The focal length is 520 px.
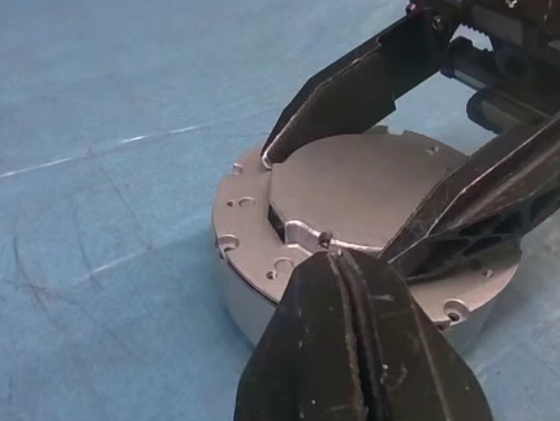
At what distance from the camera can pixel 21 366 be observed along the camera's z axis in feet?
0.506

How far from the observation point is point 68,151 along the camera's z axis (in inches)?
9.25

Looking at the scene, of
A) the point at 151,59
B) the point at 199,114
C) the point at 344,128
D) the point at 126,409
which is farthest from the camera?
the point at 151,59

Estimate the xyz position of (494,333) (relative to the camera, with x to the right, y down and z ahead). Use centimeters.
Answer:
(7.5, 4.3, 17.7)

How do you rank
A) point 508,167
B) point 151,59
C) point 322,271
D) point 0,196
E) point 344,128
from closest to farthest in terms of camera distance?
point 322,271, point 508,167, point 344,128, point 0,196, point 151,59

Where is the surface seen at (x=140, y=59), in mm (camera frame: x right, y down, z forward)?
(-84, -90, 306)

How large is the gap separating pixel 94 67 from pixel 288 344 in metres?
0.274

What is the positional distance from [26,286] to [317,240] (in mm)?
109

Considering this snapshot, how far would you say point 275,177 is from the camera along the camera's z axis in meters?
0.152

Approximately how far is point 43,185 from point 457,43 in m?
0.172

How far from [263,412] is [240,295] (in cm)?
8.1

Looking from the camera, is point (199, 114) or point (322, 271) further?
point (199, 114)

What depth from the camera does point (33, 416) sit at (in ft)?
0.469

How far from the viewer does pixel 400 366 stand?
0.065m

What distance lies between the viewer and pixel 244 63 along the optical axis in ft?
1.009

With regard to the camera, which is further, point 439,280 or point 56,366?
point 56,366

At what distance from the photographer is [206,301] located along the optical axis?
0.575 ft

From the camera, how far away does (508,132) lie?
123mm

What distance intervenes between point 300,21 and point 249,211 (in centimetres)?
24.5

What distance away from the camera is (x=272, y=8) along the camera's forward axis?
370 millimetres

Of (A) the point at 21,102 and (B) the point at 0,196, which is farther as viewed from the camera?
(A) the point at 21,102

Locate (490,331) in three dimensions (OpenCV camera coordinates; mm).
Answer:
(74, 43, 178)

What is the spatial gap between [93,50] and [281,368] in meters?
0.297
